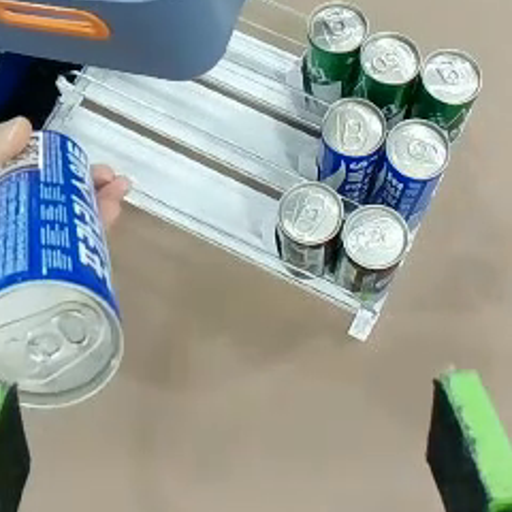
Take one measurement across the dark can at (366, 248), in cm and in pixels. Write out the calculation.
True size: about 4.8 cm
Endpoints: (343, 237), (398, 264)
Size in the image = sqrt((398 - 343)^2 + (264 - 237)^2) = 61 px
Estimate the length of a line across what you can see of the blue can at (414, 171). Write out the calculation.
True size: about 4.7 cm
Endpoints: (384, 158), (439, 183)
Size in the image = sqrt((439 - 384)^2 + (183 - 158)^2) = 60 px
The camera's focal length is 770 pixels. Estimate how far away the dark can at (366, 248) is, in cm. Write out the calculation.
Depth = focal length * true size / size in the image = 770 * 4.8 / 61 = 60.6 cm
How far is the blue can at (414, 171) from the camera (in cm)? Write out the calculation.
Depth = focal length * true size / size in the image = 770 * 4.7 / 60 = 60.3 cm
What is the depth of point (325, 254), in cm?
61.1
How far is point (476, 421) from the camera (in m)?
0.123
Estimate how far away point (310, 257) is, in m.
0.608
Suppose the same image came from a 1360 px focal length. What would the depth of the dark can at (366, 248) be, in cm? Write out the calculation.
Depth = focal length * true size / size in the image = 1360 * 4.8 / 61 = 107.0 cm
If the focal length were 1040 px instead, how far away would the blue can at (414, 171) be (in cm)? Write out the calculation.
Depth = focal length * true size / size in the image = 1040 * 4.7 / 60 = 81.5 cm
